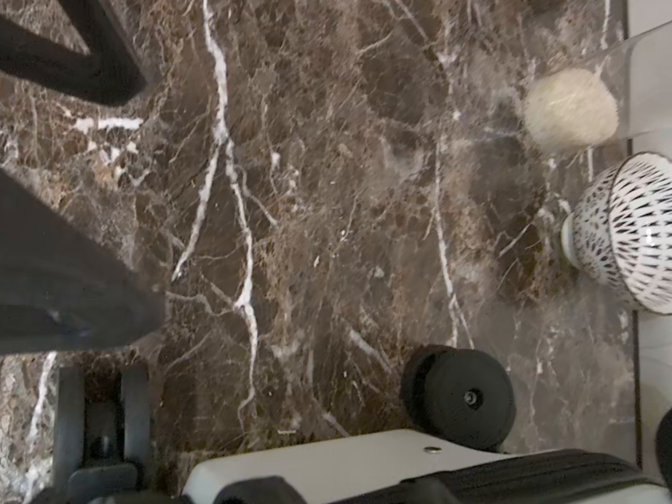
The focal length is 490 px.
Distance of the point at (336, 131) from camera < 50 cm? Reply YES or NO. YES.
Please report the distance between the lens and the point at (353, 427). Around 33.9 cm.
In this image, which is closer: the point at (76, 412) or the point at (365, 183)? The point at (76, 412).
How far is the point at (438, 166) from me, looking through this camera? Around 39.3 cm.
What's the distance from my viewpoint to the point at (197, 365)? Around 28.4 cm.
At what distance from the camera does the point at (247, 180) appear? Around 30.8 cm.
